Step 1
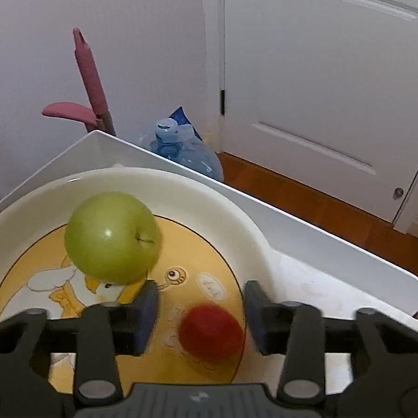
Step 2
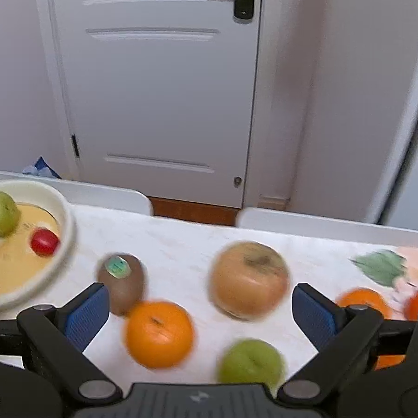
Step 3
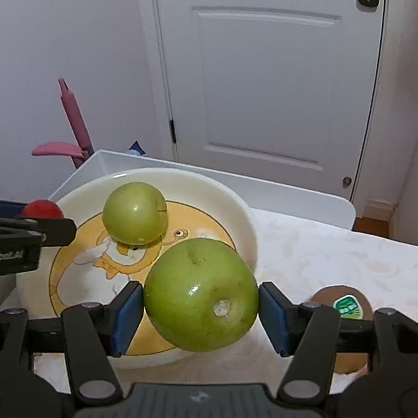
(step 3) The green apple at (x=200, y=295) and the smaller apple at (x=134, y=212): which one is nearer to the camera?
The green apple
